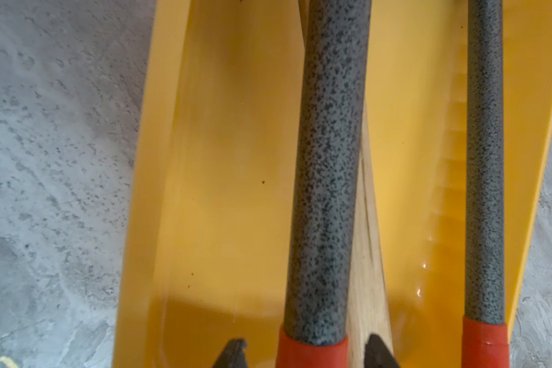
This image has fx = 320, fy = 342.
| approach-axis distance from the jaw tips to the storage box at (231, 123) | 9.5 cm |
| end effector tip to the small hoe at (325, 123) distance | 6.4 cm |
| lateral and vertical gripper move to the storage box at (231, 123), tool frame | 3.7 cm to the left and 3.2 cm up |
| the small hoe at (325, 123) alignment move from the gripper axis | 0.7 cm to the right and 5.4 cm up |
